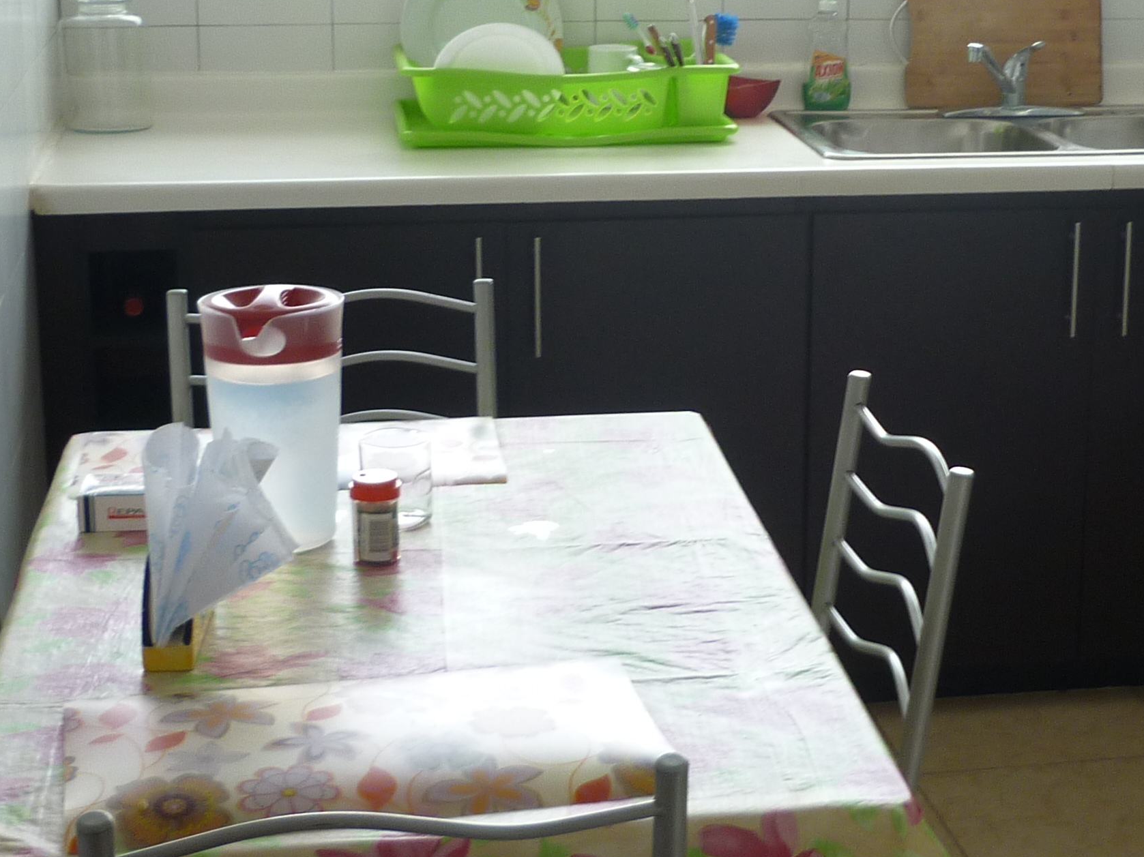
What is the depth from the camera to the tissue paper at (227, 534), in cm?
194.8
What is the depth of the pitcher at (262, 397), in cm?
223.6
